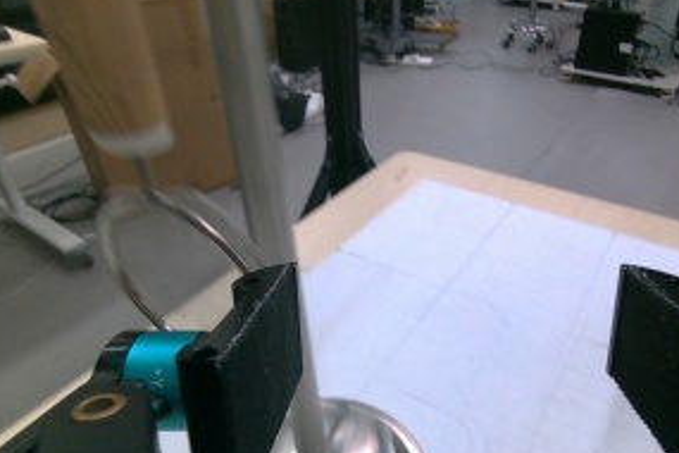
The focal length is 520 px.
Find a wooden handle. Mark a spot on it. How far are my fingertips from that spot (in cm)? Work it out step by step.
Where the fingertips would meet: at (451, 308), depth ≈ 11.4 cm
Wooden handle: at (89, 17), depth ≈ 11.7 cm
Forward = object depth - fingertip depth = 11.7 - 11.4 = 0.3 cm
Right of the fingertips ≈ -8.2 cm
Down from the fingertips ≈ -6.6 cm
Distance = √(forward² + right² + down²) = √(0.3² + (-8.2)² + (-6.6)²) = 10.5 cm
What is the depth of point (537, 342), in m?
0.459
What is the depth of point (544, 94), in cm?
288.1
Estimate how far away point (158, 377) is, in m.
0.076
